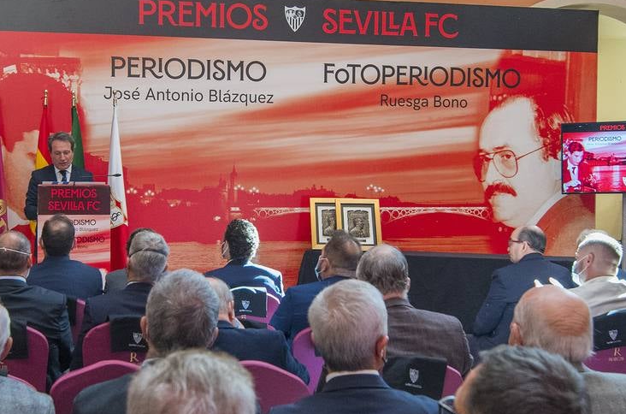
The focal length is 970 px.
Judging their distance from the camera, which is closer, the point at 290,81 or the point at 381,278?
the point at 381,278

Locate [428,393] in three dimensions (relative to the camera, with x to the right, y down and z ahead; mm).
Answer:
(398, 648, 3368)

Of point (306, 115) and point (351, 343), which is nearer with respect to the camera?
point (351, 343)

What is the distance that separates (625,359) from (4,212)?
5.06 meters

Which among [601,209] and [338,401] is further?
[601,209]

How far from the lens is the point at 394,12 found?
28.6ft

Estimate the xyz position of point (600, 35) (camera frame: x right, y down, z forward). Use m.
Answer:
(4.25, -2.53, 14.83)

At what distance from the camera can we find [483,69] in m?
8.85

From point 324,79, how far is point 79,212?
2923 millimetres

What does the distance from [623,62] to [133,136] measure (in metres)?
9.39

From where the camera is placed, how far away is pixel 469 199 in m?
8.82

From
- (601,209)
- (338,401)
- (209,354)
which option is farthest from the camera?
(601,209)

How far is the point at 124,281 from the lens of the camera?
5179mm

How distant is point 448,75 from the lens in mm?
8777

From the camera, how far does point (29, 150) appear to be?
7827mm

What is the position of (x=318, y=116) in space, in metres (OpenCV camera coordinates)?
(0.04, -0.78, 8.49)

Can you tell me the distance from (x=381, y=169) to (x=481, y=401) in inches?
279

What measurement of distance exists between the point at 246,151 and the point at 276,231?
73 centimetres

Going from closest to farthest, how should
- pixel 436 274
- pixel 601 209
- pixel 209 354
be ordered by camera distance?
pixel 209 354 → pixel 436 274 → pixel 601 209

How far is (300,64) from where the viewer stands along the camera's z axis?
8.45 m

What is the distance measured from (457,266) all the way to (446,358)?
380 cm

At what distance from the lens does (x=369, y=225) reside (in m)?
8.42

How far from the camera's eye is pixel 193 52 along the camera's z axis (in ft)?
26.9
